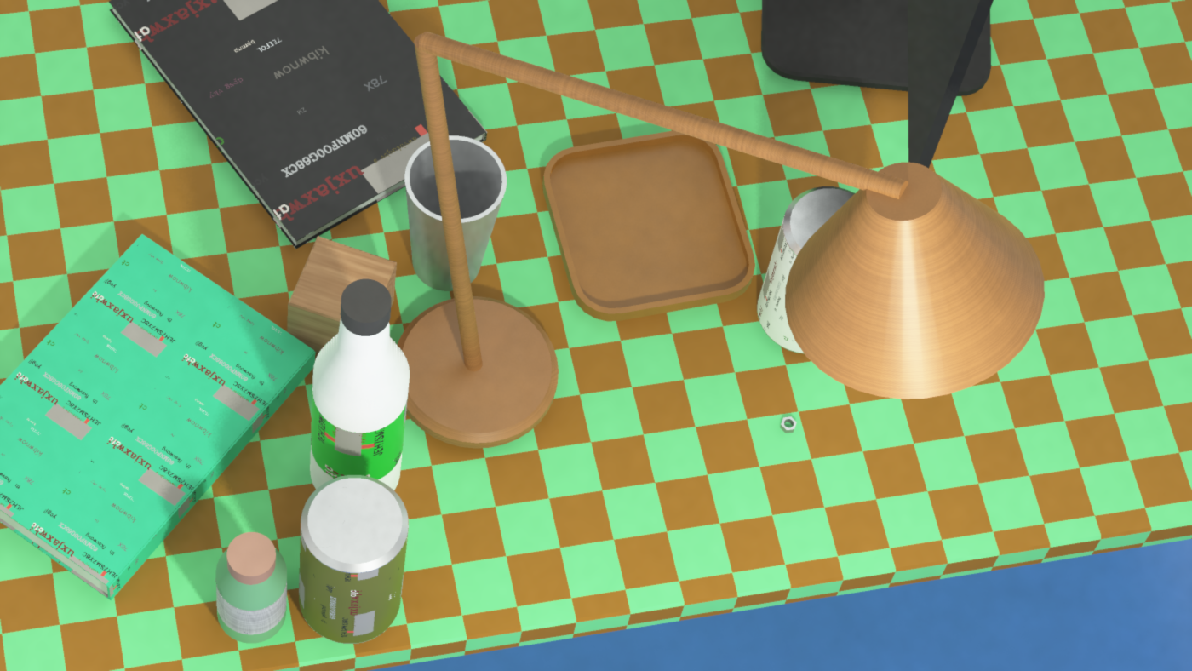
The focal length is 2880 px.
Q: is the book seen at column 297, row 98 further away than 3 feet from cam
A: Yes
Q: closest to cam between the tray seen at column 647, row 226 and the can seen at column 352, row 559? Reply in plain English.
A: Looks like the can.
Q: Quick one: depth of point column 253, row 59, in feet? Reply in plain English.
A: Close to 6.7 feet.
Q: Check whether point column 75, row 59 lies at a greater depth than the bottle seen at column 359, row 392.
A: Yes
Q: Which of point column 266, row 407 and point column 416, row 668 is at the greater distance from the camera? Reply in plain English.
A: Point column 416, row 668 is the farther one.
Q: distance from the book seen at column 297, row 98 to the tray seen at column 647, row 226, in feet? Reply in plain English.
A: Best guess: 0.9 feet.
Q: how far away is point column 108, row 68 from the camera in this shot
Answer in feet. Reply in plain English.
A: Approximately 6.7 feet.
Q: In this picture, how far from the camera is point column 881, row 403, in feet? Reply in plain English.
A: Somewhere near 6.5 feet.
